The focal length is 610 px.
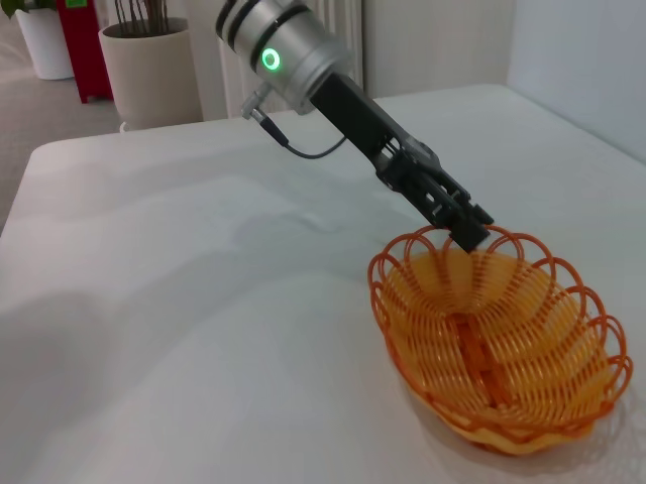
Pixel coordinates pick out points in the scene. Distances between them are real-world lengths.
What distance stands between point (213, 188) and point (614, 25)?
0.41 meters

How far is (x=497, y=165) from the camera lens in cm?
59.4

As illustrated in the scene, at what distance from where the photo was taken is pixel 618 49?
588 mm

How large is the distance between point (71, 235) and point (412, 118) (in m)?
0.40

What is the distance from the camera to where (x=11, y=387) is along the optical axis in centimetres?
37.1

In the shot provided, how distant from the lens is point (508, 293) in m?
0.39

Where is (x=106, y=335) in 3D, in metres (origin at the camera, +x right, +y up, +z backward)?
(-0.148, -0.061, -0.408)

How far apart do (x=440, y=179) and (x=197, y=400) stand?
7.70 inches

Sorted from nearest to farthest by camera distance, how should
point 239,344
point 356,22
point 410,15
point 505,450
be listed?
point 505,450, point 239,344, point 410,15, point 356,22

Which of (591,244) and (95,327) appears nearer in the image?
(95,327)

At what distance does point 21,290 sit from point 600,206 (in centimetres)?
46.3

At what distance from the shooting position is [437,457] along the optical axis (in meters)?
0.31

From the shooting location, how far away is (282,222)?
52.4 centimetres

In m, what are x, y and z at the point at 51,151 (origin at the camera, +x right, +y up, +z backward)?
(-0.309, 0.102, -0.688)

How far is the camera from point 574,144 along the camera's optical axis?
62.6 centimetres

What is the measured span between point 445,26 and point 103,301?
81.7cm

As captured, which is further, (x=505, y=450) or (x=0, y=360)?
(x=0, y=360)

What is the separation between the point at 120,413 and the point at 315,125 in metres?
0.45

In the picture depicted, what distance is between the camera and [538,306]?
1.226 ft

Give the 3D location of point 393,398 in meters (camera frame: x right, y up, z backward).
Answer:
(0.036, -0.088, -0.345)

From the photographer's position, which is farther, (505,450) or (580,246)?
(580,246)

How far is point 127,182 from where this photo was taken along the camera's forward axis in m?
0.61

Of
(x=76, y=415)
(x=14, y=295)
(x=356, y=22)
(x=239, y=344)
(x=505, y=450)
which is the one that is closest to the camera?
(x=505, y=450)
